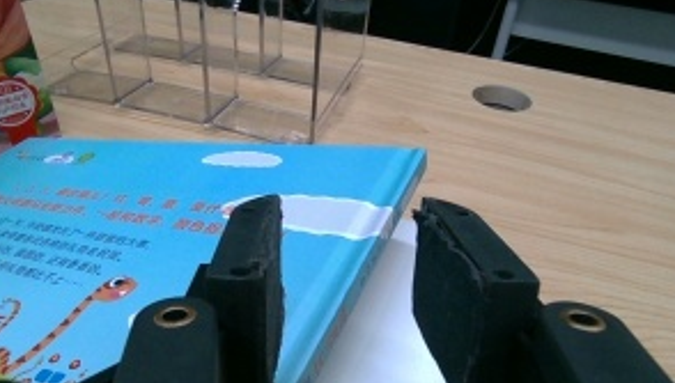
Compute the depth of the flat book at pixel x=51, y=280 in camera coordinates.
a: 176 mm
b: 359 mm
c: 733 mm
a
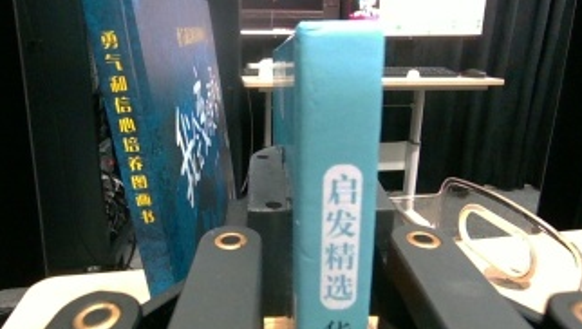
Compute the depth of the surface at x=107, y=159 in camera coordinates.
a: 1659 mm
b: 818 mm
a
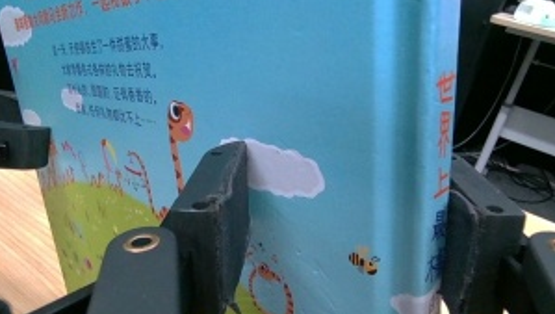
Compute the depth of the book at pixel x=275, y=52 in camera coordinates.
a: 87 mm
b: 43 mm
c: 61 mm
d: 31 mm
a
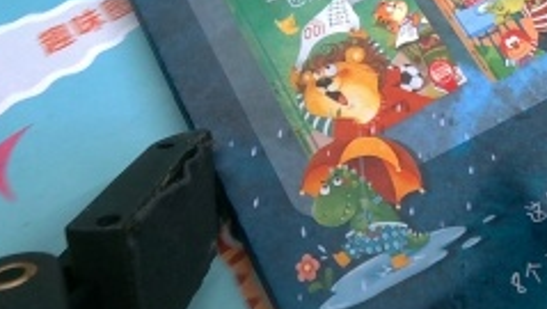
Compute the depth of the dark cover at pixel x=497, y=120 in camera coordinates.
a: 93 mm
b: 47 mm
a
